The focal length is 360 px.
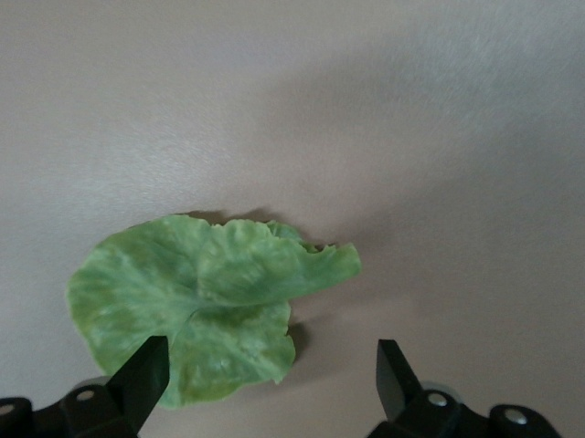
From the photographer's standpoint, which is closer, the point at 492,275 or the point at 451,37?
the point at 451,37

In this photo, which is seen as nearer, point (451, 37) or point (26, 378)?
point (451, 37)

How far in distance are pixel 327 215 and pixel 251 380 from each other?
9.5 centimetres

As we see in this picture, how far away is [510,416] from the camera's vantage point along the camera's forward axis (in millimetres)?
95

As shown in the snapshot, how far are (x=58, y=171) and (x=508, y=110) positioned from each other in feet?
0.713

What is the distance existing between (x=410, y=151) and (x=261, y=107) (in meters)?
0.073

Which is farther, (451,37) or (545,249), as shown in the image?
(545,249)

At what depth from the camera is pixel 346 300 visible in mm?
185

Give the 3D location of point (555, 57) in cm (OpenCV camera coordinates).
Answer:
(11.7, -7.5, 15.8)

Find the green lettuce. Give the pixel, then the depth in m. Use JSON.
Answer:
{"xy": [200, 302], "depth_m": 0.179}

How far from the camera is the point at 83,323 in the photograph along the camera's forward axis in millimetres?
182

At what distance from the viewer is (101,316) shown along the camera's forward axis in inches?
7.22

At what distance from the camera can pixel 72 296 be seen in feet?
0.586

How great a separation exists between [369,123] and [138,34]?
0.112 meters

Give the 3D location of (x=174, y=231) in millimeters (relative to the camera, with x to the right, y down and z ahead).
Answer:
(-59, 4, 171)

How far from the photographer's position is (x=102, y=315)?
18.3 centimetres

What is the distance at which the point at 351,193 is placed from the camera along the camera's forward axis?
17.3 cm

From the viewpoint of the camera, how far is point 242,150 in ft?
0.554
